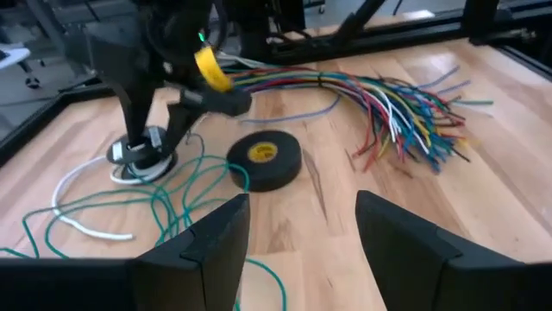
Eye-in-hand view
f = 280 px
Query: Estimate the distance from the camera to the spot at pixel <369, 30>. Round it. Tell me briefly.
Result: 49 cm or so.
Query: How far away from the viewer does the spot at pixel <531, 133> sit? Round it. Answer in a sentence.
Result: The depth is 27 cm.
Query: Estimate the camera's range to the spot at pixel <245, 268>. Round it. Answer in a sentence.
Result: That's 21 cm.
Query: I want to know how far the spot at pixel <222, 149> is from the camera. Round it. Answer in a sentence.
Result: It's 33 cm away.
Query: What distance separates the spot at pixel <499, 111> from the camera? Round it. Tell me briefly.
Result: Roughly 30 cm.
